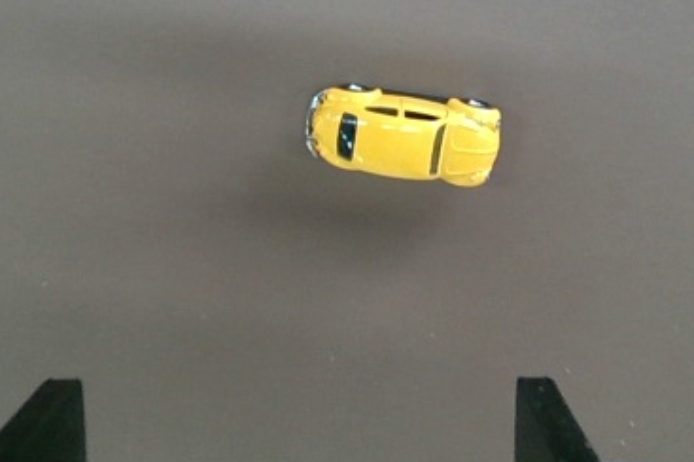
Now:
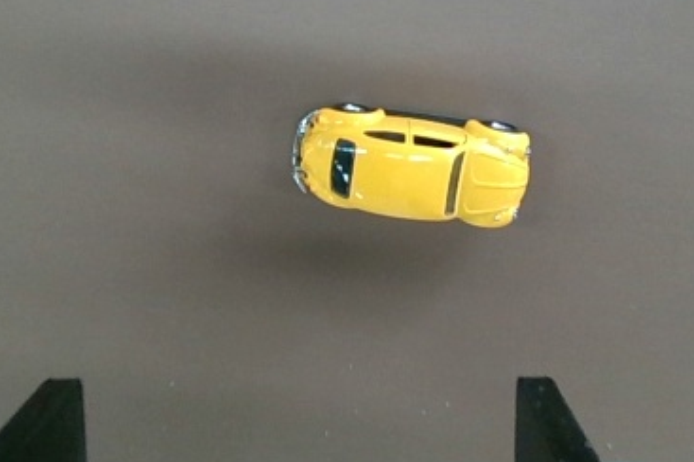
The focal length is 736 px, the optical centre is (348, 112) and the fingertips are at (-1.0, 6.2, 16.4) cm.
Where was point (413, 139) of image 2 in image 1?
[404, 113]
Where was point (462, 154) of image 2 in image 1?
[444, 126]
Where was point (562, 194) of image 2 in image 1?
[533, 161]
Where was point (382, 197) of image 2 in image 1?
[379, 161]
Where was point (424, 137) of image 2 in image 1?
[413, 112]
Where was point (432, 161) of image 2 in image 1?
[419, 132]
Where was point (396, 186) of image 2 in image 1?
[390, 152]
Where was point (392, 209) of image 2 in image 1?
[387, 170]
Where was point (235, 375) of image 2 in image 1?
[250, 309]
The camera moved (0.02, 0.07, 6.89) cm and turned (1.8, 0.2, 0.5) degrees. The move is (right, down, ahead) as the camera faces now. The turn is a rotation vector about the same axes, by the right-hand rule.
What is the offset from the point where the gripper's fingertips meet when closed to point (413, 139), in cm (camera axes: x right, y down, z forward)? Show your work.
Same point in image 1: (404, 113)
Lens distortion: small
With the camera's turn undone = (404, 113) rotated by (-1.8, -0.2, -0.5) degrees = (402, 136)
Shift in x = 402 − 413 = -11 px
Pixels from centre = 402 − 348 = 54 px
Depth = (focal length × move right − pixels from centre × move ahead) / shift = (736 × 0.02 − 54 × 6.89) / (-11) = (14.72 − 372.06) / (-11) = -357.34 / (-11) = 32.5 cm
Right of the camera = (x − centre x) × depth / focal length = (413 − 348) × 32.5 / 736 = 2.9 cm
Down from the camera = (y − centre y) × depth / focal length = (139 − 112) × 32.5 / 736 = 1.2 cm
Offset = (right, down, depth) − fingertips = (2.9, 1.2, 32.5) − (-1.0, 6.2, 16.4) = (3.9, -5.0, 16.1) cm
Between the fingers? no
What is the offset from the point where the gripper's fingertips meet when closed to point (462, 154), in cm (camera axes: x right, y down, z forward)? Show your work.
Same point in image 1: (444, 126)
Lens distortion: small
With the camera's turn undone = (444, 126) rotated by (-1.8, -0.2, -0.5) degrees = (442, 148)
Shift in x = 442 − 462 = -20 px
Pixels from centre = 442 − 348 = 94 px
Depth = (focal length × move right − pixels from centre × move ahead) / shift = (736 × 0.02 − 94 × 6.89) / (-20) = (14.72 − 647.66) / (-20) = -632.94 / (-20) = 31.6 cm
Right of the camera = (x − centre x) × depth / focal length = (462 − 348) × 31.6 / 736 = 4.9 cm
Down from the camera = (y − centre y) × depth / focal length = (154 − 112) × 31.6 / 736 = 1.8 cm
Offset = (right, down, depth) − fingertips = (4.9, 1.8, 31.6) − (-1.0, 6.2, 16.4) = (5.9, -4.4, 15.2) cm
Between the fingers? no
